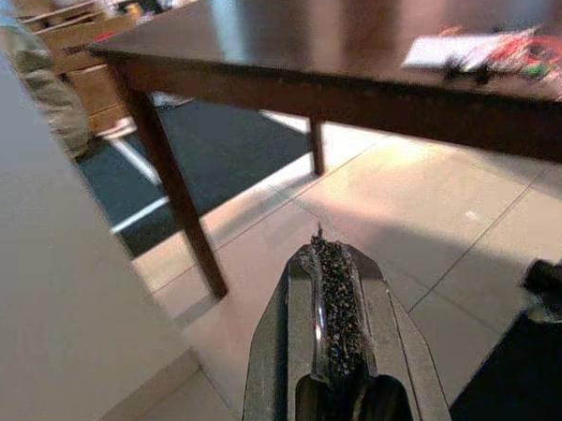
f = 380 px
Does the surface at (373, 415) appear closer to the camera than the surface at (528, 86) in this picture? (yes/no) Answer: Yes
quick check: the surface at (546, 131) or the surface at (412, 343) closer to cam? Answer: The surface at (412, 343), I think.
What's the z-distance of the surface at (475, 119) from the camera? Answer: It's about 13.9 in away.
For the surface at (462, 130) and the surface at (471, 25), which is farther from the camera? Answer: My answer is the surface at (471, 25).
